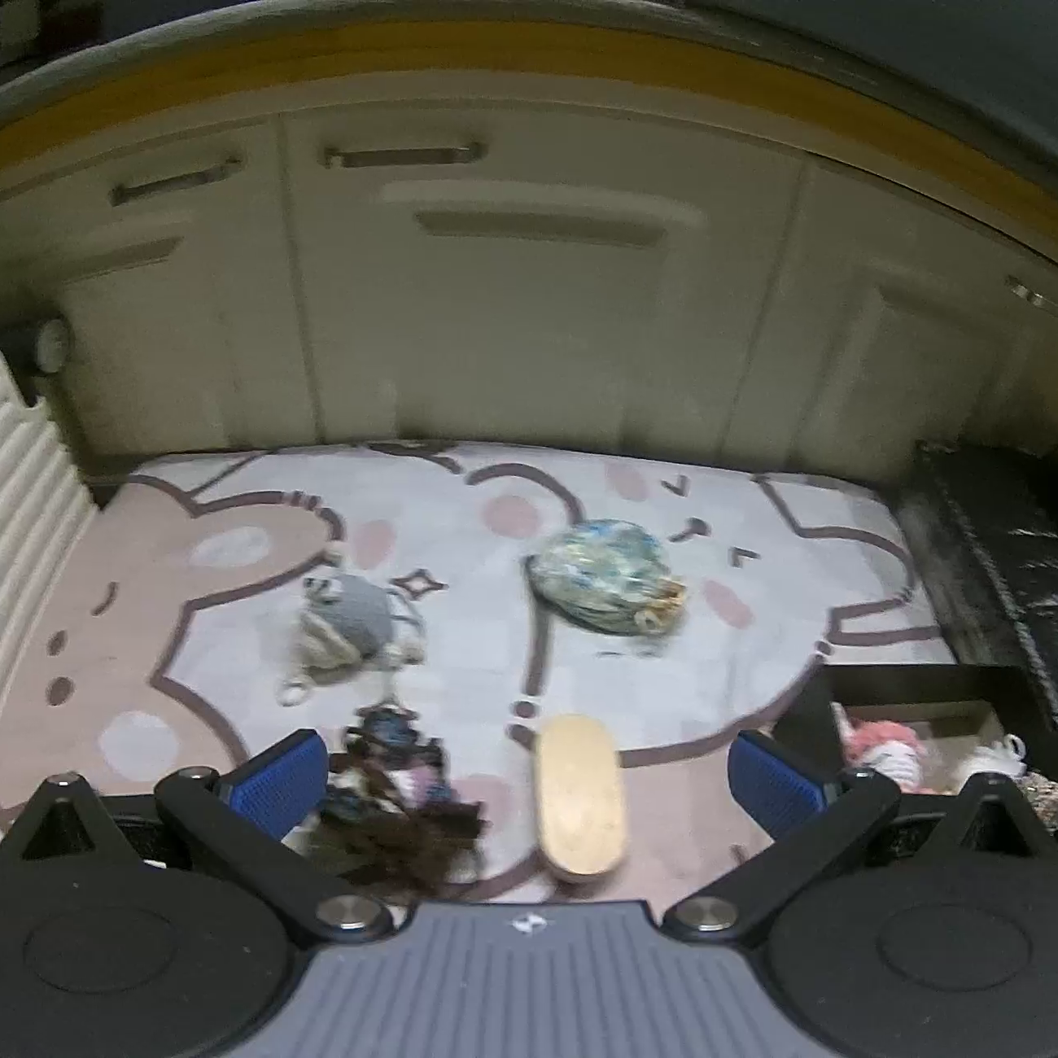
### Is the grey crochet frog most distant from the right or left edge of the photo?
right

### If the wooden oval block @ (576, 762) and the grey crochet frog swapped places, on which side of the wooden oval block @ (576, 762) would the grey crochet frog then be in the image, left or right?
right

